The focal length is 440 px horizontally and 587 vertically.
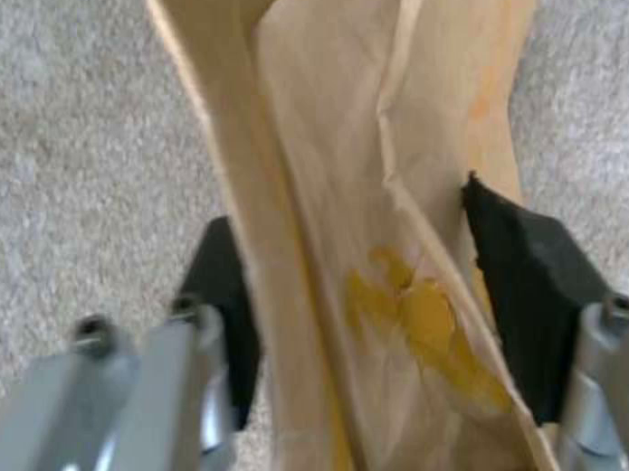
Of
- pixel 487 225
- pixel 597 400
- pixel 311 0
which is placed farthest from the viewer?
pixel 311 0

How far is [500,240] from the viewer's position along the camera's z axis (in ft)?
0.357

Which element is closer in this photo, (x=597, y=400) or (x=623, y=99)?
(x=597, y=400)

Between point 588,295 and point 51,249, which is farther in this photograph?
point 51,249

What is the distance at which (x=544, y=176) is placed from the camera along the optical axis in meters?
0.148

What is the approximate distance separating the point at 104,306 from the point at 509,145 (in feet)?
0.471

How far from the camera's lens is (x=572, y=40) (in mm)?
143

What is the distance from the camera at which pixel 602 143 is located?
145 mm

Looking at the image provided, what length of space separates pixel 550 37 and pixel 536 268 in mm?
83

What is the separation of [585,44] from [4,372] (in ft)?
0.700

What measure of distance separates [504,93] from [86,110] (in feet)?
0.457

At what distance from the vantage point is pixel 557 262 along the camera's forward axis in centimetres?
9.1

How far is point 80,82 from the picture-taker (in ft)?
0.481

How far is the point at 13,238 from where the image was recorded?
0.151m

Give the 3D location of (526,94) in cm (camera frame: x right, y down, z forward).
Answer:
(7.3, -3.6, 14.7)

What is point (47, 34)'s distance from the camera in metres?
0.146

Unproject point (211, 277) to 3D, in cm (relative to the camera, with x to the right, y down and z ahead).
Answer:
(-2.2, 0.7, 9.4)

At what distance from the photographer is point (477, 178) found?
12.7 centimetres

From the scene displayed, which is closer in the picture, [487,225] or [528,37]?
[487,225]

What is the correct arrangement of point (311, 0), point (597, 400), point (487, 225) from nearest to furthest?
point (597, 400)
point (487, 225)
point (311, 0)

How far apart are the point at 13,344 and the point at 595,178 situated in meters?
0.203

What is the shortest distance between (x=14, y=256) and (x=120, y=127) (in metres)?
0.049

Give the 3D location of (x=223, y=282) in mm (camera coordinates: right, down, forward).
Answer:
(-19, 7, 93)
